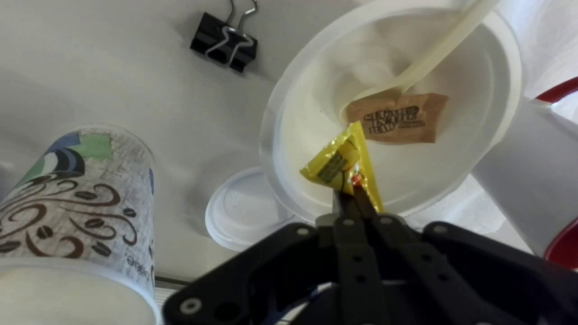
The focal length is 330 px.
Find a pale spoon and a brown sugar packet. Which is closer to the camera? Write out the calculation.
Pale spoon: at (445, 52), depth ≈ 16.6 cm
Brown sugar packet: at (402, 119), depth ≈ 22.5 cm
Depths: 16.6 < 22.5
Closer to the camera: pale spoon
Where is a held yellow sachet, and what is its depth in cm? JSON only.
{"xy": [336, 164], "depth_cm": 15.5}
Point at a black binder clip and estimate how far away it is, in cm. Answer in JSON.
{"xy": [223, 48], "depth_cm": 18.5}
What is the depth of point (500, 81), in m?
0.184
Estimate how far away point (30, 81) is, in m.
0.184
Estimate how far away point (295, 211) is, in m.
0.203
